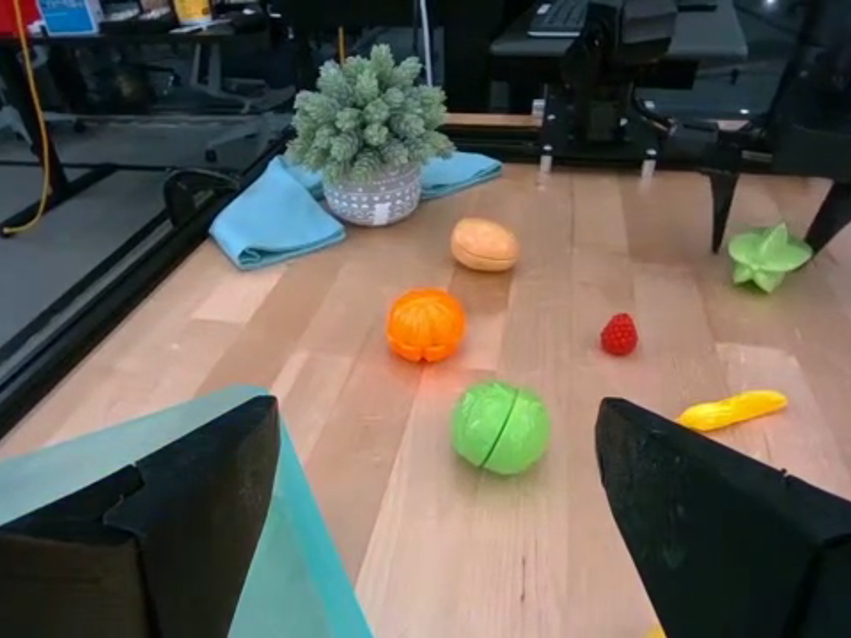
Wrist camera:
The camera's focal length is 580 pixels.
> Determine whether the green ball is wider than 10 centimeters. Format: JSON
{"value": false}
> I want to know how far the green ball is from the camera. Report lengths in centimeters. Format: JSON
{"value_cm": 28.7}
